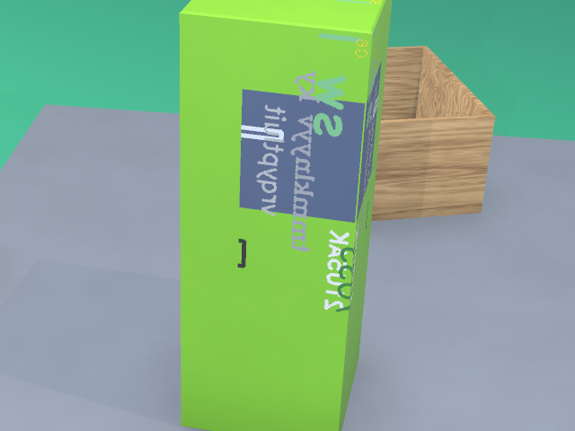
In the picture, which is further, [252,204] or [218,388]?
[218,388]

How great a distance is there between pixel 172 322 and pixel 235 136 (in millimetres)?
177

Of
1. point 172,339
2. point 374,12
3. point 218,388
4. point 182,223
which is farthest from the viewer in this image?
point 172,339

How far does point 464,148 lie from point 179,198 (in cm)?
18.2

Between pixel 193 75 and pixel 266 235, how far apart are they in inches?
2.86

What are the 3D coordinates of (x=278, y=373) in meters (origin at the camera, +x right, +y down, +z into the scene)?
(-0.004, 0.069, 0.474)

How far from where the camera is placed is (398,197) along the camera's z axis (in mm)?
674

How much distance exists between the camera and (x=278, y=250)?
0.444m

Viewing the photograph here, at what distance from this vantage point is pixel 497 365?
55.1cm

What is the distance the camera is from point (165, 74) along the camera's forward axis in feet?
2.888

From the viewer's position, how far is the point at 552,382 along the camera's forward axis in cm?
54.1

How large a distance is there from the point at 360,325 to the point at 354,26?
0.602 ft

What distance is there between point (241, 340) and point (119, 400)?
81mm

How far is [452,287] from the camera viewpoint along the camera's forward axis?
0.615m

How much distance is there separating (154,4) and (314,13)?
0.652m

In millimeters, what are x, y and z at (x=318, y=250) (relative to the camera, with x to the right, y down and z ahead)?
(13, 14, 440)

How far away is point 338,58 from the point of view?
15.76 inches

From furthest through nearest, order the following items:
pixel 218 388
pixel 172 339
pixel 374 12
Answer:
1. pixel 172 339
2. pixel 218 388
3. pixel 374 12

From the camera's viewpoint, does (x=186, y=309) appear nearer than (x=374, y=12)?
No

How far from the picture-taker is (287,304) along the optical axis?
0.456 m

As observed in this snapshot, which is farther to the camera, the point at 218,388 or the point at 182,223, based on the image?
the point at 218,388

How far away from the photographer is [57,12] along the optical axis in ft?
3.288

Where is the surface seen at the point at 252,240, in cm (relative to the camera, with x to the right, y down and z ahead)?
(-1.5, 1.0, 44.4)
